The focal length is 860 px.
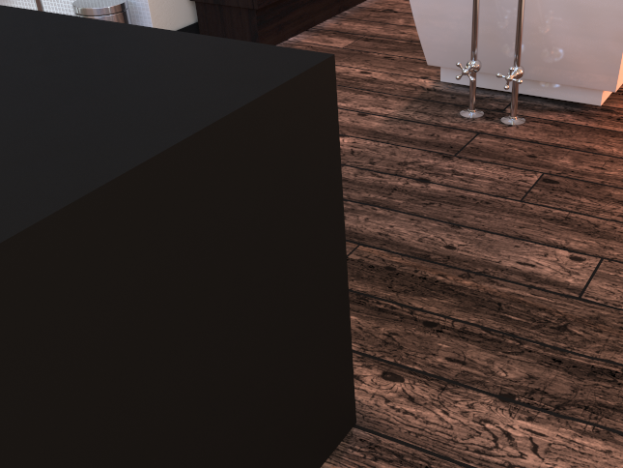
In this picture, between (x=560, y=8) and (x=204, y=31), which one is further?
(x=204, y=31)

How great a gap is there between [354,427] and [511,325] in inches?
19.0

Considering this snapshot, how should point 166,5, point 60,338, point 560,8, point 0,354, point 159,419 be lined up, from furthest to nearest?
1. point 166,5
2. point 560,8
3. point 159,419
4. point 60,338
5. point 0,354

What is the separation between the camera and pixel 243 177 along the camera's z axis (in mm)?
1140

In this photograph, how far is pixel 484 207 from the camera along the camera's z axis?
2.45m

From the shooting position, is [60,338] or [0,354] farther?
[60,338]

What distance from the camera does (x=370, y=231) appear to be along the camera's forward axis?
2.37 meters

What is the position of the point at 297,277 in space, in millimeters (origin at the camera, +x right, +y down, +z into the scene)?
(-21, 69, 1343)

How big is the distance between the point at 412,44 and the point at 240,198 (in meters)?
2.82

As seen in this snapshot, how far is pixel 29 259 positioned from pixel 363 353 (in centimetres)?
114

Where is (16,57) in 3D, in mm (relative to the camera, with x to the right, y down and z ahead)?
(-439, -264, 1318)

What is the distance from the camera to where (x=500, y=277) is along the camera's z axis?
2.13m

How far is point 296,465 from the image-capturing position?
5.02ft

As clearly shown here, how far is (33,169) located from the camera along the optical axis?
0.96 meters

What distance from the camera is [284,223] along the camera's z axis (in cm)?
126

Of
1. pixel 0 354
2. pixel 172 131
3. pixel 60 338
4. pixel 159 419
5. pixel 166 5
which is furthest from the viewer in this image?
pixel 166 5

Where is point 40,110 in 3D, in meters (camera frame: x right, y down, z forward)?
(-0.34, -0.16, 1.12)

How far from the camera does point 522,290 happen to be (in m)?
2.07

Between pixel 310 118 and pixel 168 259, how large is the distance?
329mm

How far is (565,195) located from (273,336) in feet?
4.70

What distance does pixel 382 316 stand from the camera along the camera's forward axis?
2.02m

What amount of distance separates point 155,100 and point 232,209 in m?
0.17

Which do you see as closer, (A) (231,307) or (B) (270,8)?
(A) (231,307)
